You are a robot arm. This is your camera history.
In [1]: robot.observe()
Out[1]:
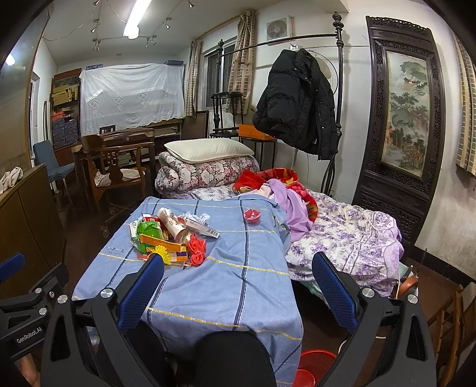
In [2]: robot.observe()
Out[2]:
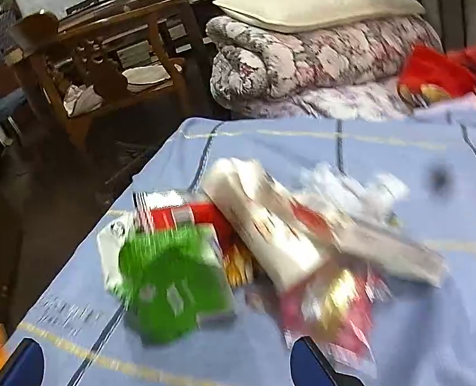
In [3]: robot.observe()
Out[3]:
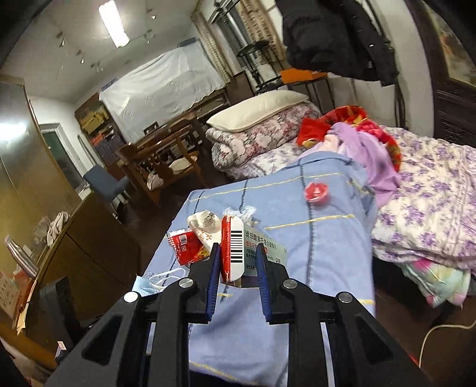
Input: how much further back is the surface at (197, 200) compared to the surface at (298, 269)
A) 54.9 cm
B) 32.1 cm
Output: B) 32.1 cm
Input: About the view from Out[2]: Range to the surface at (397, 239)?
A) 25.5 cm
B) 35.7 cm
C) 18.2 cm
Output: C) 18.2 cm
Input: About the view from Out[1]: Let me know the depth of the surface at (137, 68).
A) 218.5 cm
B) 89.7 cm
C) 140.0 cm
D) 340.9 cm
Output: A) 218.5 cm
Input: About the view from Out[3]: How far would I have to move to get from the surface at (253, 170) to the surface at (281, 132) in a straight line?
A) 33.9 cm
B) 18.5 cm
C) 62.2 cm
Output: A) 33.9 cm
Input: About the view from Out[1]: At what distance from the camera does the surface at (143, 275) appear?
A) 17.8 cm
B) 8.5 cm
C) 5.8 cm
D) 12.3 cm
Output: B) 8.5 cm
